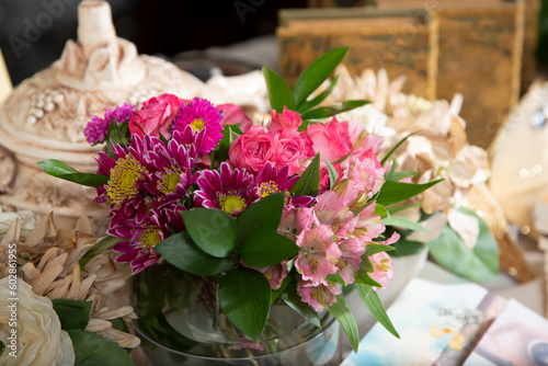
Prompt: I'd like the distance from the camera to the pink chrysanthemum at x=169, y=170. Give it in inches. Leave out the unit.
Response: 28.8

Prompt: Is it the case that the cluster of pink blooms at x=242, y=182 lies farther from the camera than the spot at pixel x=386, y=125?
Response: No.

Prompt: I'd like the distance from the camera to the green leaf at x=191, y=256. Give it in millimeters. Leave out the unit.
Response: 726

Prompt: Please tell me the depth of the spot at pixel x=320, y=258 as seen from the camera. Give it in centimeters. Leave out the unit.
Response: 71.8

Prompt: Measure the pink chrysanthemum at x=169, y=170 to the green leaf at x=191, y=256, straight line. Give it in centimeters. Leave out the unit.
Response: 7.4

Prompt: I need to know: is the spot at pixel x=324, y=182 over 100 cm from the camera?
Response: No.

